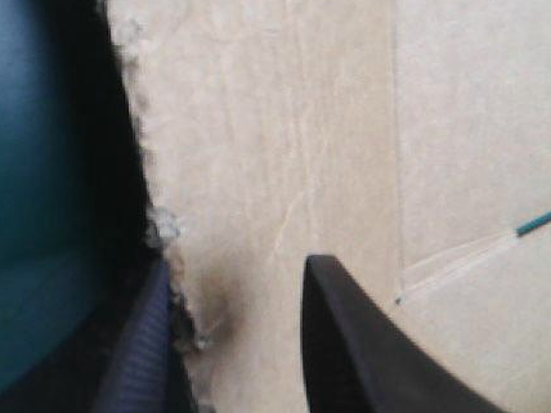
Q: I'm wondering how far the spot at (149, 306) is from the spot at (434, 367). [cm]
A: Just about 4.1 centimeters.
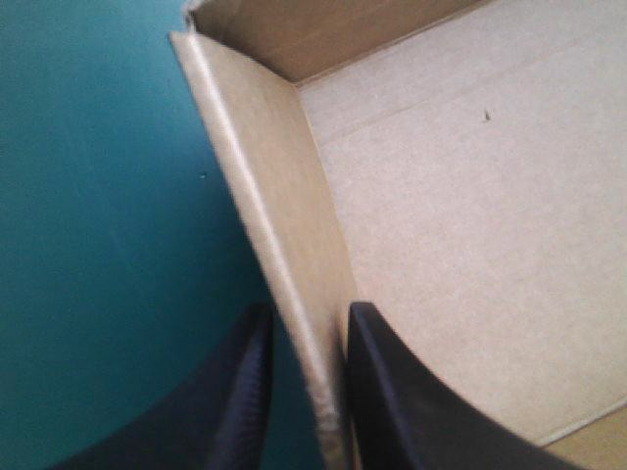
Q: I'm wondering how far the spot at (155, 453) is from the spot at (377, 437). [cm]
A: Just about 3.8 centimeters.
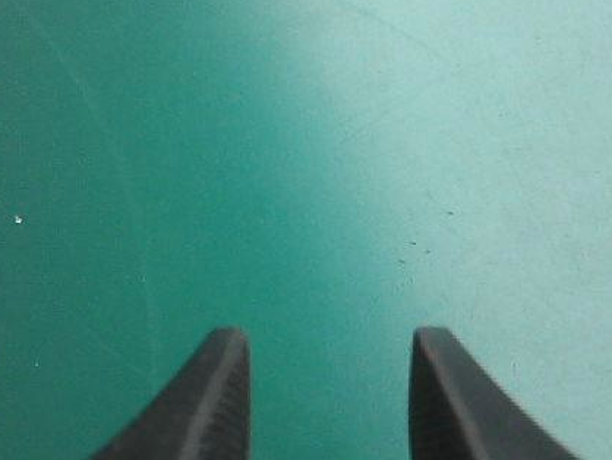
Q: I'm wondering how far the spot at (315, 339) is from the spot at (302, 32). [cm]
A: Just about 23.0 centimeters.
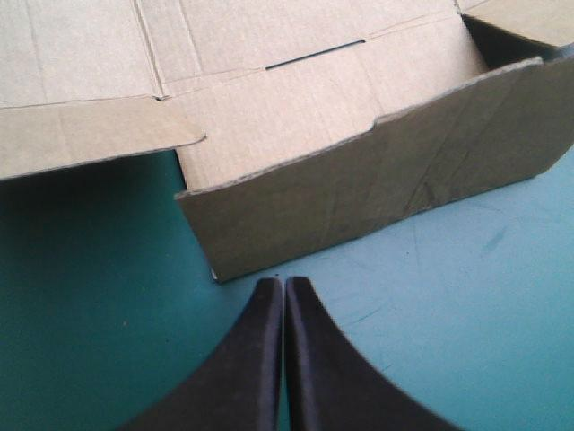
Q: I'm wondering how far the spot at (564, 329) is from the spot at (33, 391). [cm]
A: Just about 24.5 centimeters.
